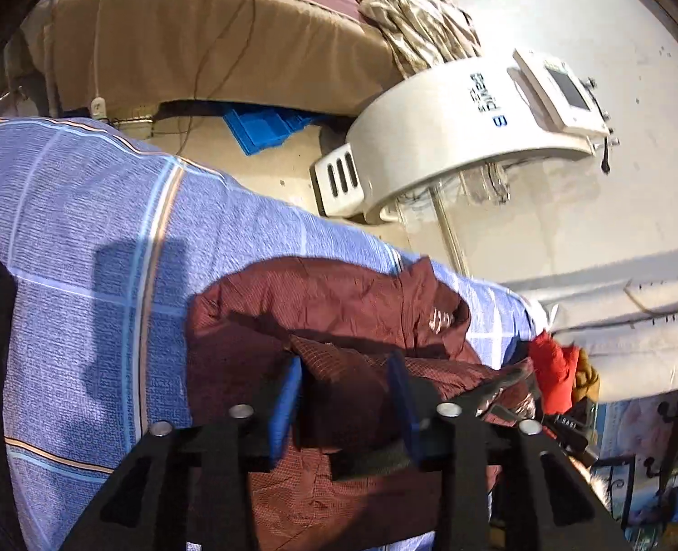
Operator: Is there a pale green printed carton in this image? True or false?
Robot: false
Operator: Which is further into the scene, the surface at 511,120 or the surface at 330,230? Tell me briefly.
Robot: Farther: the surface at 511,120
Operator: Where along the depth axis is the white curved machine seen at 460,130, counting from the camera? Give it in cm. Round it. Answer in a sentence.
Robot: That's 66cm.
Operator: What is the distance between the camera and the surface at 474,437? Give it in cm. Round it. Answer in a sentence.
Robot: It's about 6cm away.
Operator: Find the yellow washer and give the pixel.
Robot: The camera can't see the yellow washer from here.
